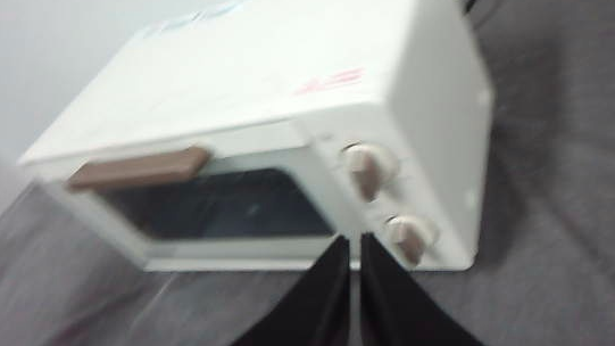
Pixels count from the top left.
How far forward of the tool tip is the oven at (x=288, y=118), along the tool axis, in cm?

Something like 19.4 cm.

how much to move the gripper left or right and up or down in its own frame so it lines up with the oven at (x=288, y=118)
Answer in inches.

Go 1.6 in to the left and 1.5 in down.

